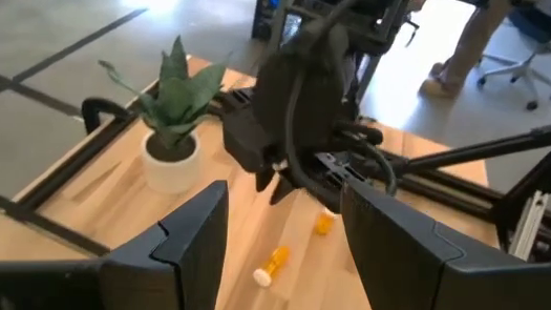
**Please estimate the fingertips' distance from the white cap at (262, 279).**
roughly 16.4 in

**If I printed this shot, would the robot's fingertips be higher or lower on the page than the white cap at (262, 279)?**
higher

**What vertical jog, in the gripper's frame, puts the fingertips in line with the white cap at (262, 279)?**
down by 11.8 in

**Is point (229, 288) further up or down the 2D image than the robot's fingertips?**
down

